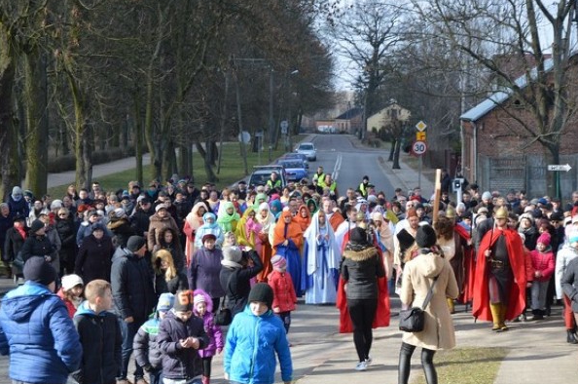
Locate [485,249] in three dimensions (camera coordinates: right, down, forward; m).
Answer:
(2.91, 0.84, 15.70)

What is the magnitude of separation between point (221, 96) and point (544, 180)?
88.4 ft

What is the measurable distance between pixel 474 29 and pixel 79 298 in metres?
26.8

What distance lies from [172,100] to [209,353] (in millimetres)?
33632

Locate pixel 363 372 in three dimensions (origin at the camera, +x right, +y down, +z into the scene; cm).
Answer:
(88, 213, 1252)

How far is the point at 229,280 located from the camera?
12852 millimetres

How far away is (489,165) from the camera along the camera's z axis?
42866 mm

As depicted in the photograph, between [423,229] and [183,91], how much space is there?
3288 centimetres

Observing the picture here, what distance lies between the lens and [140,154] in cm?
4463

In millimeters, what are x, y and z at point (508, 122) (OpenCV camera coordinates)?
(11248, -3568, 54420)

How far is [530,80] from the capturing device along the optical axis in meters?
34.4

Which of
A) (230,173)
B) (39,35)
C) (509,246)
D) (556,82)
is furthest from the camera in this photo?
(230,173)

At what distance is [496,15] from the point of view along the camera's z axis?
1345 inches

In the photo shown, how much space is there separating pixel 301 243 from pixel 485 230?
3.52 metres

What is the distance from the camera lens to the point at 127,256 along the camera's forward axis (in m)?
12.0

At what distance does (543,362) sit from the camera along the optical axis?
12871 millimetres

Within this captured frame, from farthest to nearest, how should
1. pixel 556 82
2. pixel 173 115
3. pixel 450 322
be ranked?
1. pixel 173 115
2. pixel 556 82
3. pixel 450 322

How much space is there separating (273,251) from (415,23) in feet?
56.1

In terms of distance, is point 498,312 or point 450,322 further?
point 498,312

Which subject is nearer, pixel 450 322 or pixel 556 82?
pixel 450 322

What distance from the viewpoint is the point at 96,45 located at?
1352 inches

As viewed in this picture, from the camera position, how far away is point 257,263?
524 inches

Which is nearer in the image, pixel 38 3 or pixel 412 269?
pixel 412 269
